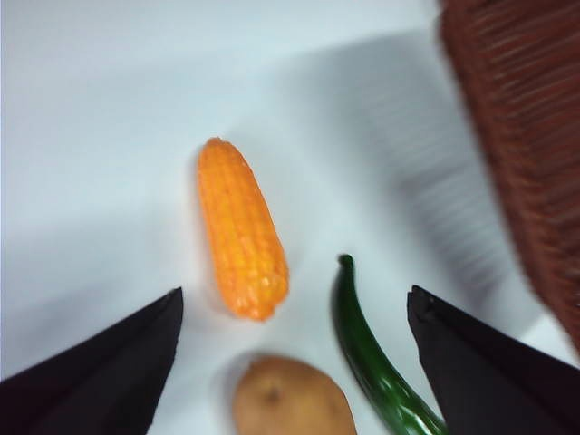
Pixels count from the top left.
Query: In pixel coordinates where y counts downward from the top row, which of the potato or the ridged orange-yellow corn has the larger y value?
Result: the potato
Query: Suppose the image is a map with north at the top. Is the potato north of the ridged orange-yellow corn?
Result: no
